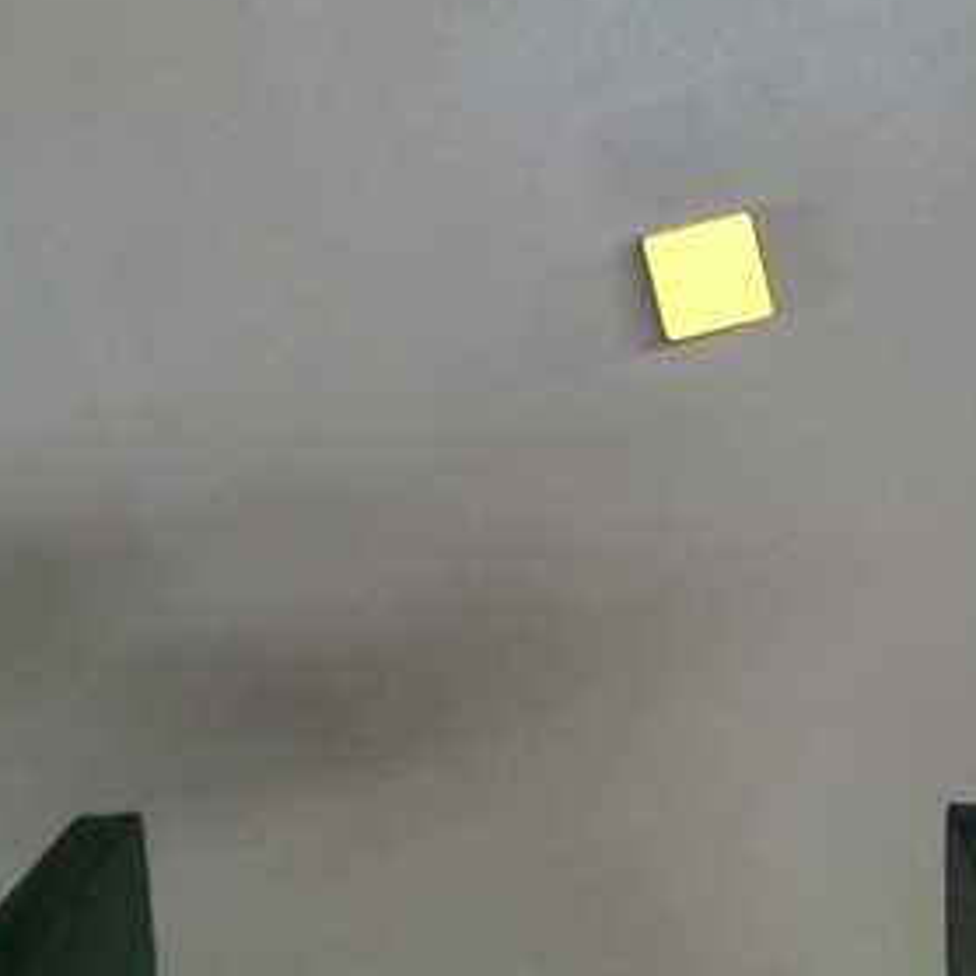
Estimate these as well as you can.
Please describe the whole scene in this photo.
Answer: A small yellow block with a square top sits on a plain grey surface, toward the upper right. The tips of two dark gripper fingers show at the bottom left and bottom right corners. Soft shadows fall across the surface.
How far into the scene is the yellow block at x=701, y=274, counting from the camera? Use cm. Answer in JSON.
Answer: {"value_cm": 62.9}
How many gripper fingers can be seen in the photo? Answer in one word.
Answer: Two
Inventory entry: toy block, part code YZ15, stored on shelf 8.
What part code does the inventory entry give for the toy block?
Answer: The part code given for the toy block is YZ15.
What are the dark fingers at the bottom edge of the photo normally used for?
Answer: Gripping and picking up objects
How wide do my fingers need to spread to hold the yellow block at x=701, y=274? Use cm. Answer in JSON.
Answer: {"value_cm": 5.5}
